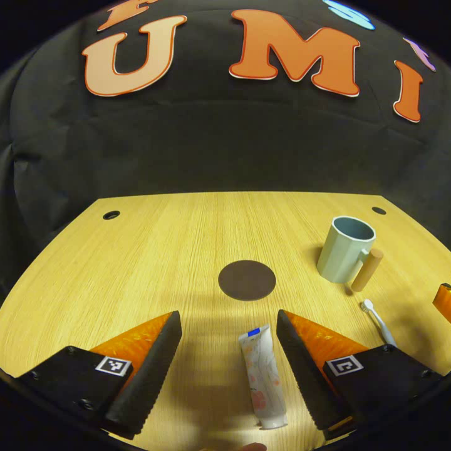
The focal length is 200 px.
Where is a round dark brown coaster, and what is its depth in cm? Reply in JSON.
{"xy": [245, 279], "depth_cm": 24.7}
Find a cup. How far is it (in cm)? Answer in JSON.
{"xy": [349, 246], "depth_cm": 20.8}
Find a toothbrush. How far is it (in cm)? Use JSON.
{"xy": [366, 304], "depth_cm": 18.8}
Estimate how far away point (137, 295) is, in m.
0.217
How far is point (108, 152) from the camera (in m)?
0.452
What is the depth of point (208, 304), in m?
0.213
